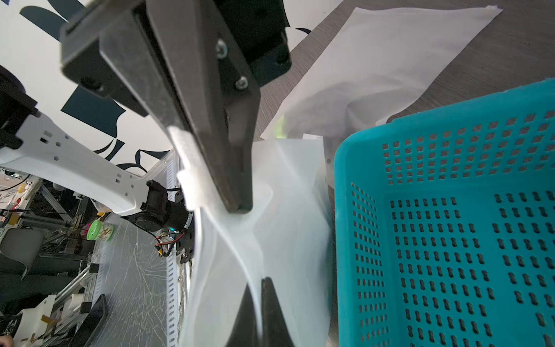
1. By how much, and which way, is the teal basket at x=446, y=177 off to the side of the gripper? In millimetres, please. Number only. Positive means left.
-211
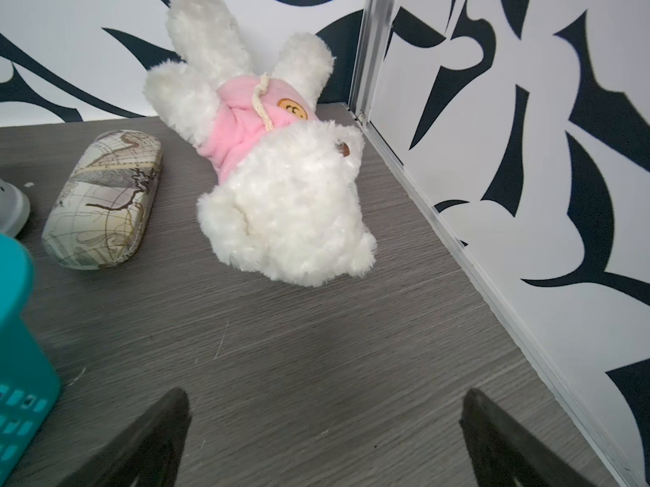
2. By how much, and which way, is the teal basket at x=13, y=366 off to the side of the gripper? In millimetres, please. Number only. Positive means left.
155
